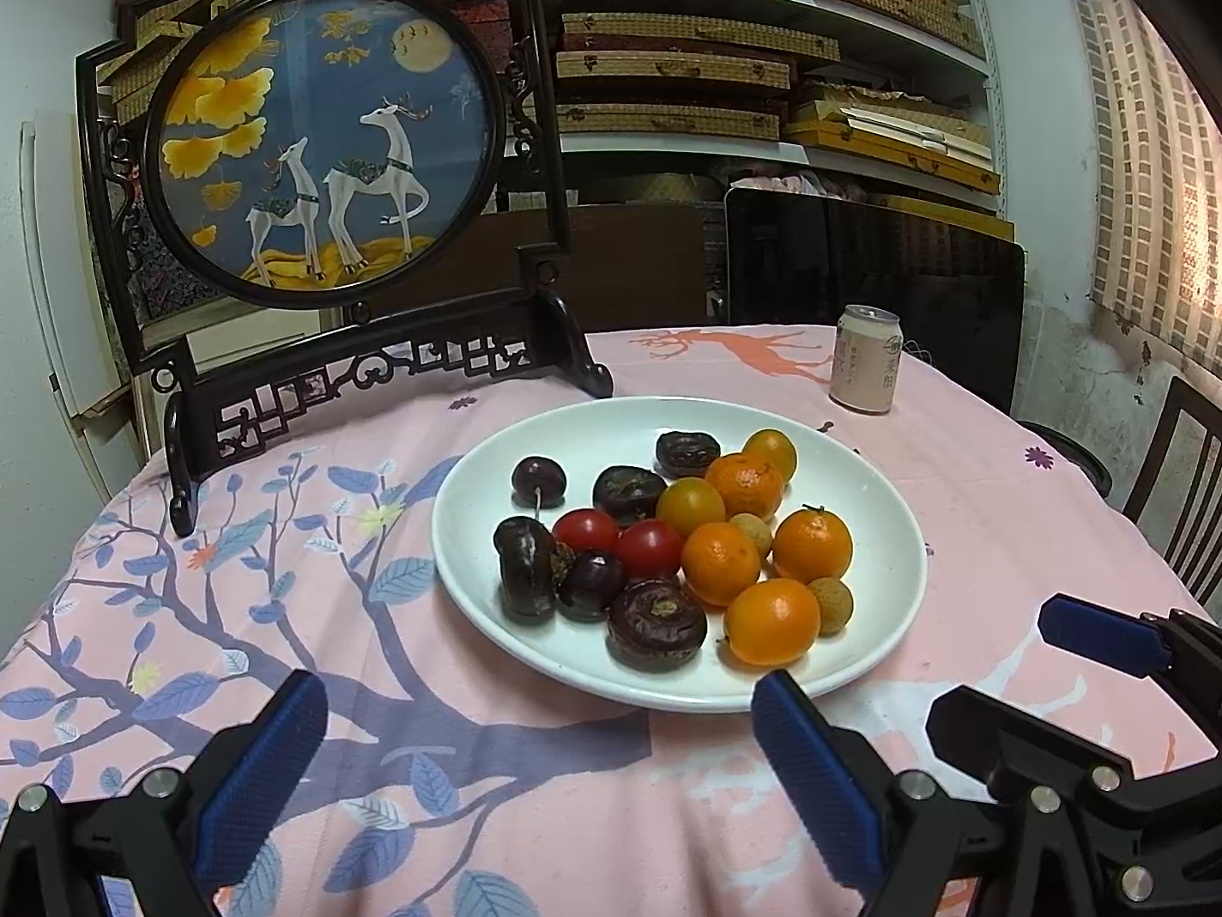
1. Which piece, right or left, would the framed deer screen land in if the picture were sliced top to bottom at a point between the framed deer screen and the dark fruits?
left
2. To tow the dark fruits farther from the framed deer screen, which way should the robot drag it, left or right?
right
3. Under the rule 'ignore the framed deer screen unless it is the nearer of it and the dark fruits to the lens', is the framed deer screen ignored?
yes
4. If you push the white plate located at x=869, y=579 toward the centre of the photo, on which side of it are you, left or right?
right
